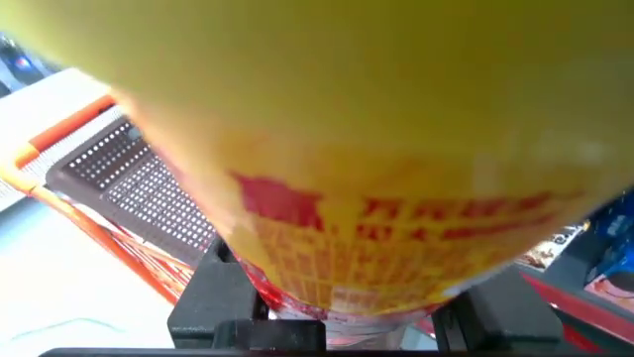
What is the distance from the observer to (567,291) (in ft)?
2.278

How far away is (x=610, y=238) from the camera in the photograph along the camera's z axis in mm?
672

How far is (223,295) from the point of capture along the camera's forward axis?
0.075 m

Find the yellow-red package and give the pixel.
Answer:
(376, 149)
